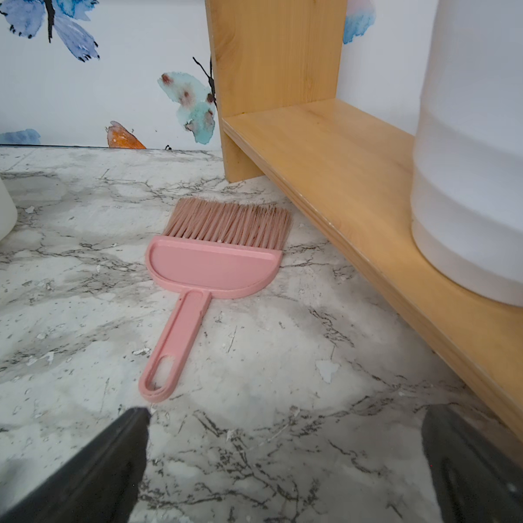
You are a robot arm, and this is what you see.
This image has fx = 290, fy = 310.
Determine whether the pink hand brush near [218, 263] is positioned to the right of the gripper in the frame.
no

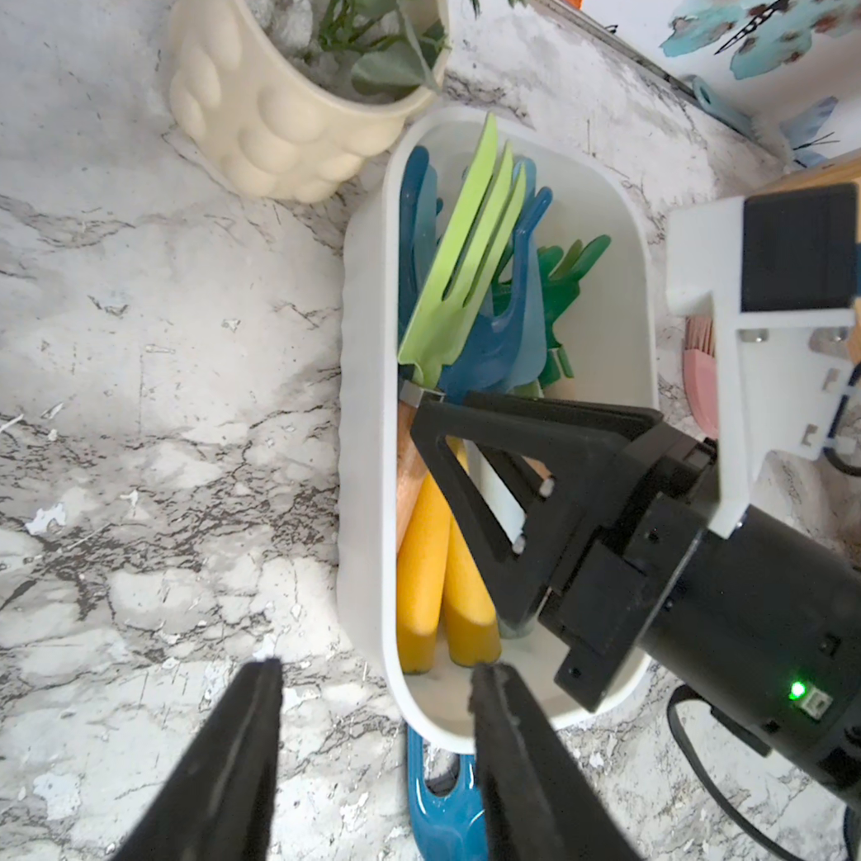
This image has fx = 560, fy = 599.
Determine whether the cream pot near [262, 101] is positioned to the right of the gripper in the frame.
no

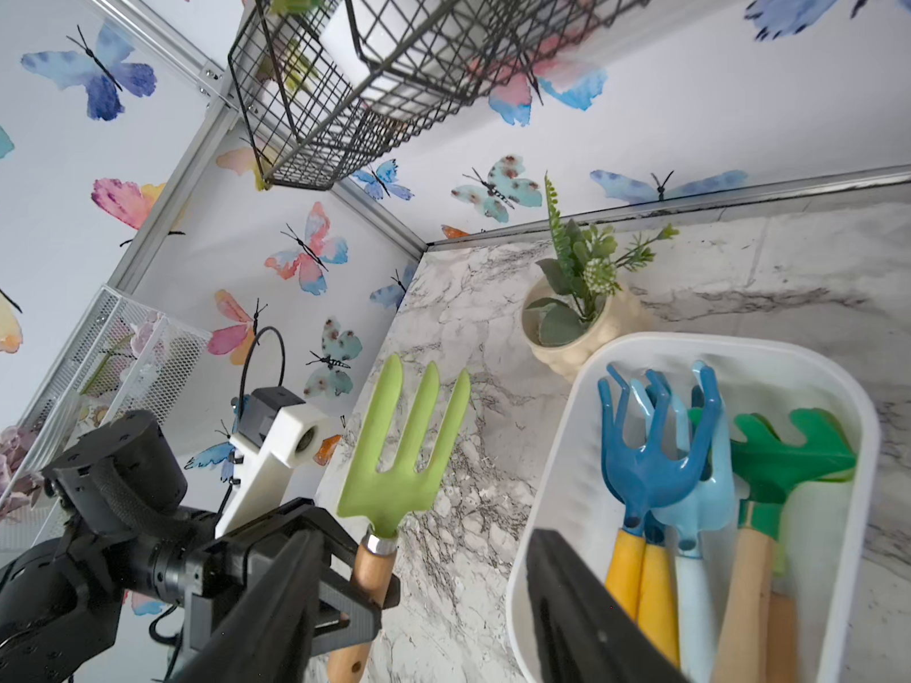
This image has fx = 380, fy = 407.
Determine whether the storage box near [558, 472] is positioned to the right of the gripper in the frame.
yes

